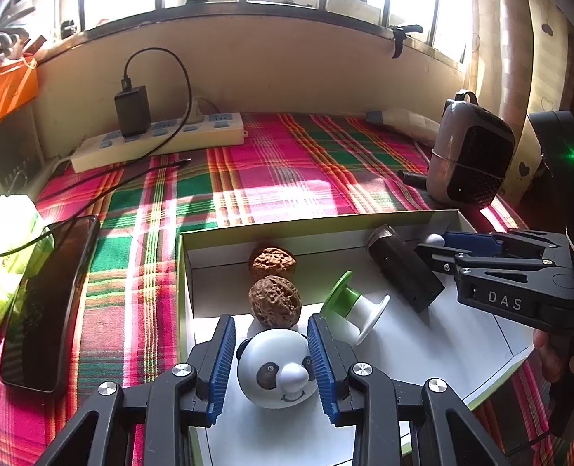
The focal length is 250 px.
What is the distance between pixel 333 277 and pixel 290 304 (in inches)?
2.16

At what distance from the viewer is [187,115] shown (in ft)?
0.94

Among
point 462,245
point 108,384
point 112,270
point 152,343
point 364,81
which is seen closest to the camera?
point 108,384

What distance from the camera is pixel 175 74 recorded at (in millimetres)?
336

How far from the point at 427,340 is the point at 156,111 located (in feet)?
1.58

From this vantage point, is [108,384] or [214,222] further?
[214,222]

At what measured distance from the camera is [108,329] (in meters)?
0.13

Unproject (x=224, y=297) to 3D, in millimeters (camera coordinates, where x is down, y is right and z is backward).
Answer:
(41, -40, -155)

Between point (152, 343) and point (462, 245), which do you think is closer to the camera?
point (152, 343)

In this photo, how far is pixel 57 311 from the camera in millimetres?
118

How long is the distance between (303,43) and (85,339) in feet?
1.65

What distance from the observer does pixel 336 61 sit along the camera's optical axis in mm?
395

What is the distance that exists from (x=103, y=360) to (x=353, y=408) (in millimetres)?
145

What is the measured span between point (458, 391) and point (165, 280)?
0.22m

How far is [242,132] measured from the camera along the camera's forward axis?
0.31 m

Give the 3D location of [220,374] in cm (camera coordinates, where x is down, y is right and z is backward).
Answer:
(5.0, -2.3, -7.8)

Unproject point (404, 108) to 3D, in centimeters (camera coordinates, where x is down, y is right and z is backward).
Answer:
(-28.8, 26.8, -48.6)

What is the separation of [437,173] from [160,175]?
1.045 ft

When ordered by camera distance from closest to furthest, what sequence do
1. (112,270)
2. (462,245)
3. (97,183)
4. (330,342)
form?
(330,342)
(112,270)
(462,245)
(97,183)

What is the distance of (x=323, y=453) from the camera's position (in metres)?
0.09

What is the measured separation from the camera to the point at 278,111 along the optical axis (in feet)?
1.46

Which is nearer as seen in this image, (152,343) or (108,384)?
(108,384)

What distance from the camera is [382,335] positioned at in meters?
0.15
